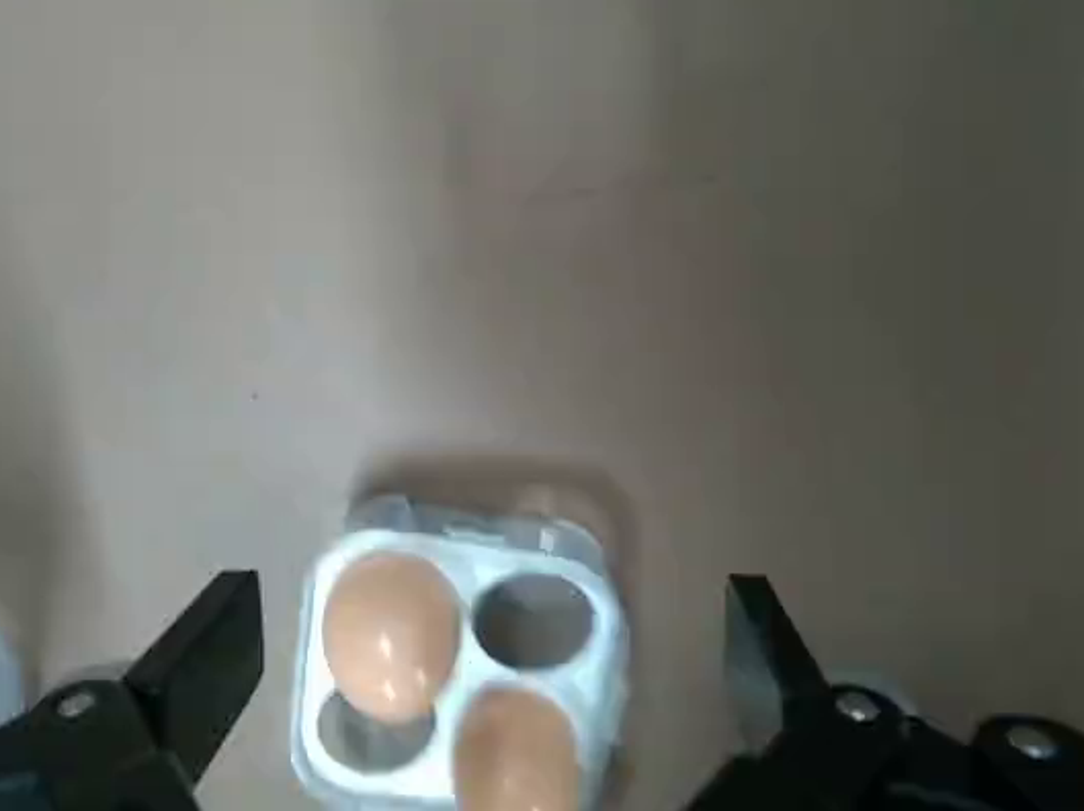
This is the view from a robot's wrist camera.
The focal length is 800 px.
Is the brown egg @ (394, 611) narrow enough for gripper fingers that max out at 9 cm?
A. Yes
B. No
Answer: A. Yes
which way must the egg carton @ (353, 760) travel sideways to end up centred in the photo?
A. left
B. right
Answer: B. right
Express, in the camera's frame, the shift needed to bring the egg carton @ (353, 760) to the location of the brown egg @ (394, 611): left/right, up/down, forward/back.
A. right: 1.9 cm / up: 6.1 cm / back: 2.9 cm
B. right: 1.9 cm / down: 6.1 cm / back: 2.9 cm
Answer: A. right: 1.9 cm / up: 6.1 cm / back: 2.9 cm
